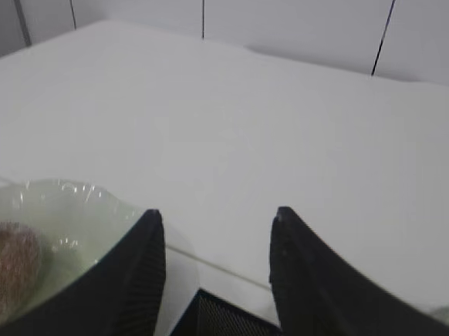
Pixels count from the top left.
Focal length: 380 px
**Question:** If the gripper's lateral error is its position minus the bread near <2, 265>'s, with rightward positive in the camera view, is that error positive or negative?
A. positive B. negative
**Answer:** A

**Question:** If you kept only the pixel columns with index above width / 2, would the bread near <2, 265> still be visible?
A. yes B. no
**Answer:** B

